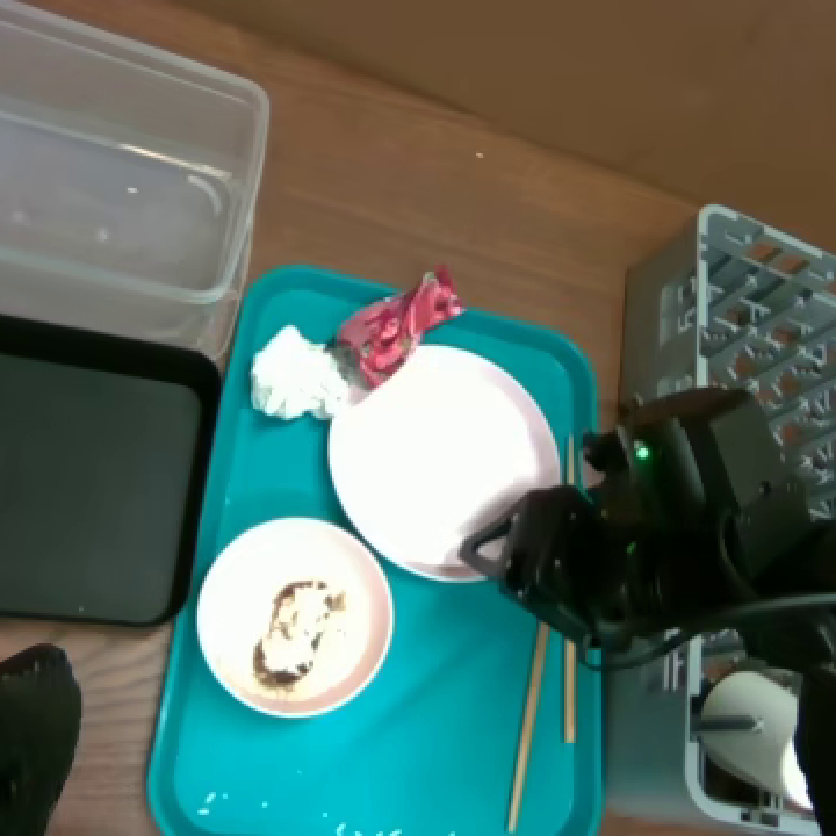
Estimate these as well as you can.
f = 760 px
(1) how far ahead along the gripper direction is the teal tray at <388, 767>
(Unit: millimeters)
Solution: 272 mm
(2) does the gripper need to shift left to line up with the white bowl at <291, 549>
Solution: yes
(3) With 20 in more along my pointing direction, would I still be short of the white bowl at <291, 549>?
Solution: no
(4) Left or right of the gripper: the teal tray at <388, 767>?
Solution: left
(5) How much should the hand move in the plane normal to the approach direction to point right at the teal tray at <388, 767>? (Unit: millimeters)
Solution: left 34 mm, down 349 mm
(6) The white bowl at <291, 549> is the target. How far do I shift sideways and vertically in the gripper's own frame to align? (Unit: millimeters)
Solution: left 98 mm, down 219 mm
